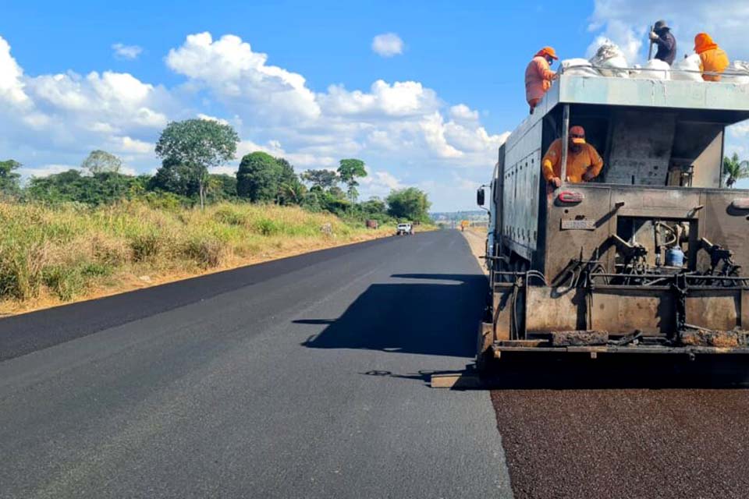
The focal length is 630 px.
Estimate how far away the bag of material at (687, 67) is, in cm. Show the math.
Endpoints: (671, 73), (701, 73)
Real span ≈ 31.0 cm
Span in the image = 701 - 671 = 30 px
Depth = focal length * real span / span in the image = 630 * 31.0 / 30 = 651.0 cm
